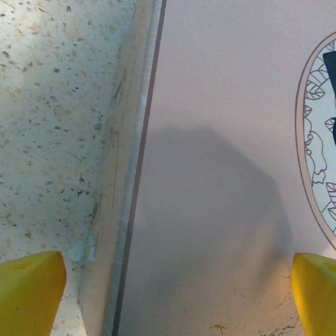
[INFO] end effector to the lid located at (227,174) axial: 1.7 centimeters
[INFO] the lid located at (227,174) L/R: right
